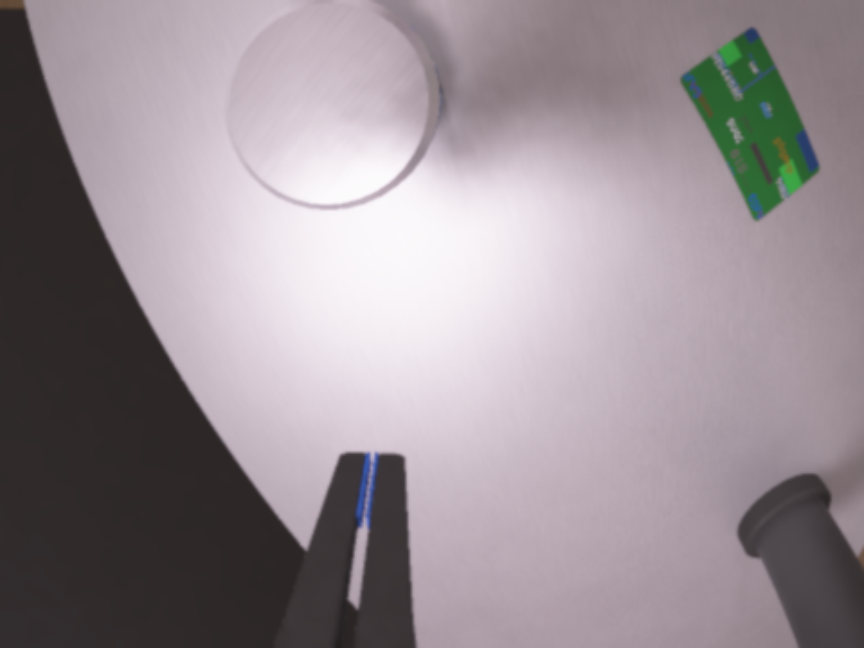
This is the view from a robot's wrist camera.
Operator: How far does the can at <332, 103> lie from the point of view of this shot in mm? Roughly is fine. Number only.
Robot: 158
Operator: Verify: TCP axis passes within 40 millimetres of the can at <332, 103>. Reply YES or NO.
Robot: NO
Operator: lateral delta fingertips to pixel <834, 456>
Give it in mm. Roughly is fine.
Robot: right 342
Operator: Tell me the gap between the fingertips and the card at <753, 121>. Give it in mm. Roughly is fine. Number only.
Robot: 224
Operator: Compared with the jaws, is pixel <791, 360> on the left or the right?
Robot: right
